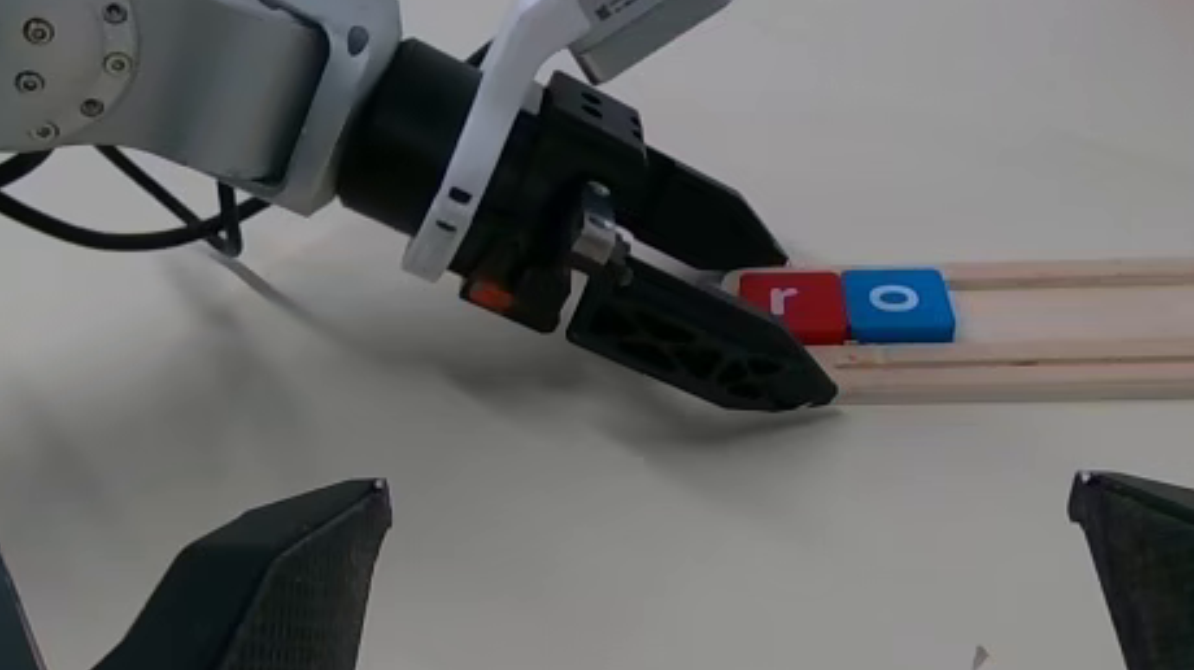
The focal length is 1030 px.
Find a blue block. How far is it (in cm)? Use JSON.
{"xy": [894, 305], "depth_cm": 30.4}
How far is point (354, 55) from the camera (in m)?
0.247
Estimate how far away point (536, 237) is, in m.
0.258
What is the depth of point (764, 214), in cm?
36.6
